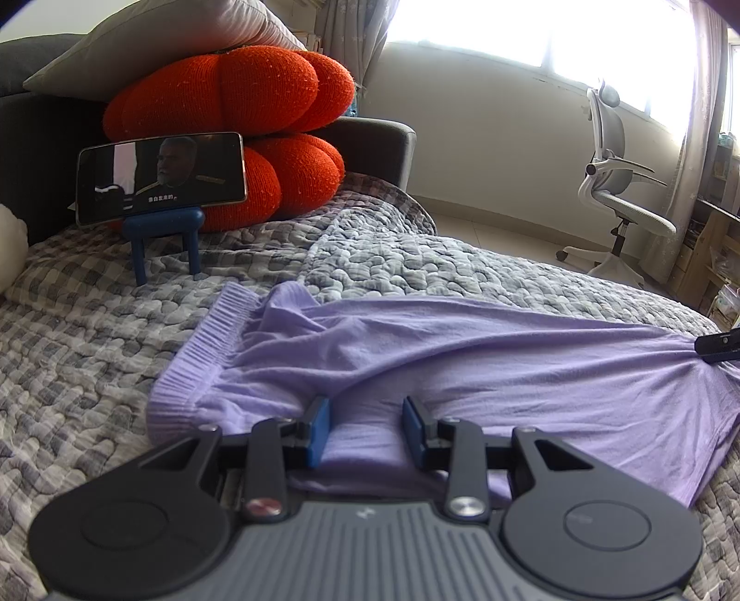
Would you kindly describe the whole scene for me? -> A piece of purple fabric lies on a quilted surface in a room, with dark gripper fingers in front of it. Behind it are a phone on a small blue stand and some cushions. A desk chair stands by the wall near a window.
Tell me: the point at (628, 220) or the point at (359, 74), which is nearer the camera? -> point at (628, 220)
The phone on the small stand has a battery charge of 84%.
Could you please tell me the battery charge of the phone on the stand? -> 84%
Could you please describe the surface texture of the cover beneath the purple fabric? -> It has a puckered, quilted texture with a grey and white check pattern.
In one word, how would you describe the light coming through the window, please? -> Bright
How far from the camera would you say the bed at pixel (93, 347) is? Measure in inches. Round it. Just the number. -> 7
